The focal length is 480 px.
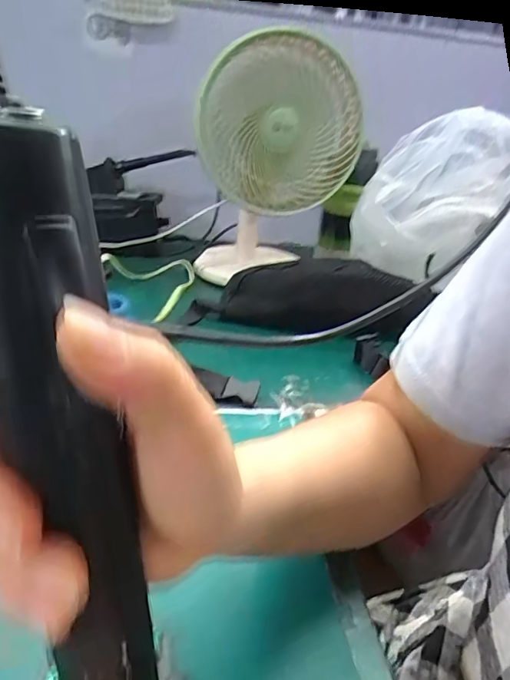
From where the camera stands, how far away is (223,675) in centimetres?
23.9

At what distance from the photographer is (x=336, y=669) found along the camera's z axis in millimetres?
248

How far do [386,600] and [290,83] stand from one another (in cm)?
61.6

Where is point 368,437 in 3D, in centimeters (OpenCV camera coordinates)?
(6.9, 6.0, 29.6)

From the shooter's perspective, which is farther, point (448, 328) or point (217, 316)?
point (217, 316)

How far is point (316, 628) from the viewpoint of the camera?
0.269m

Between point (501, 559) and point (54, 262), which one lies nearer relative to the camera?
point (54, 262)

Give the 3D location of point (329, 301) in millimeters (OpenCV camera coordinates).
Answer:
(100, -52, 646)

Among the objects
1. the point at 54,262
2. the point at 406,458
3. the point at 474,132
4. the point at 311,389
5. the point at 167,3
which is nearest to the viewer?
the point at 54,262

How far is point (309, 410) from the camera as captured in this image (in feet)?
1.514

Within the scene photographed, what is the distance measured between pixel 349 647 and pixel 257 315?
16.85 inches

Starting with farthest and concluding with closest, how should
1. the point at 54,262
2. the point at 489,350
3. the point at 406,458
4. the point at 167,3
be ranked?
1. the point at 167,3
2. the point at 406,458
3. the point at 489,350
4. the point at 54,262

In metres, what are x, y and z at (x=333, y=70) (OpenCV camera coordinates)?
(0.104, -0.357, 0.639)

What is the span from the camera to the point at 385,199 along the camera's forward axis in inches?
25.93

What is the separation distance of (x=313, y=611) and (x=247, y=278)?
0.430 metres

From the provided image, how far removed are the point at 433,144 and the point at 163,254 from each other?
477 millimetres

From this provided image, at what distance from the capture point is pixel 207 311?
0.641m

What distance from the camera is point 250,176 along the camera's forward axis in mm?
664

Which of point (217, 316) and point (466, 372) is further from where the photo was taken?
point (217, 316)

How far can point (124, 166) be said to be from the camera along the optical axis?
2.653ft

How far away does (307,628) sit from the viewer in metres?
0.269

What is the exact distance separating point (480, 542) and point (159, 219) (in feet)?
2.303

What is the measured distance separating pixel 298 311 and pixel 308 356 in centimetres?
6.6
